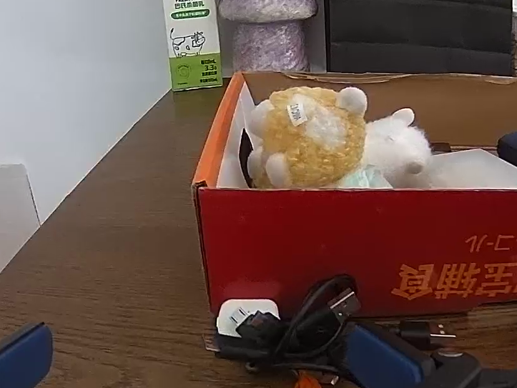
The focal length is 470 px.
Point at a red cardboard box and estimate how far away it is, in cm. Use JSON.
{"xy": [418, 250], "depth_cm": 18.8}
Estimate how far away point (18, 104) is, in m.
0.831
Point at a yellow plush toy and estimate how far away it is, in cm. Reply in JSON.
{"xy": [310, 131], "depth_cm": 21.9}
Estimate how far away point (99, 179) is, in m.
0.400
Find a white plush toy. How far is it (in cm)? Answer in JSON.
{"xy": [397, 149], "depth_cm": 26.7}
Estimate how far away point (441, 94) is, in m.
0.365
